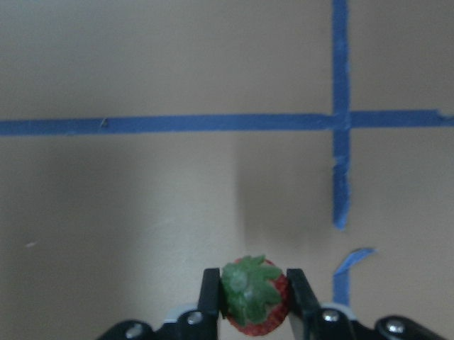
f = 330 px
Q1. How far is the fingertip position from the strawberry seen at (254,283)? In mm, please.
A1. 33 millimetres

